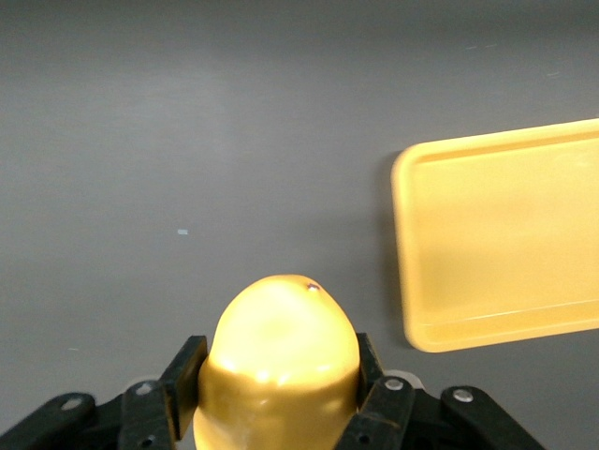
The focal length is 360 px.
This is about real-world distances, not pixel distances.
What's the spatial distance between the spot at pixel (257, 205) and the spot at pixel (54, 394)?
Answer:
37.6 centimeters
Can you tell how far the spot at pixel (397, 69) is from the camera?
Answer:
41.8 centimeters
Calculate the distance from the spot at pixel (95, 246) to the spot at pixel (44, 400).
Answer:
23.2 centimeters
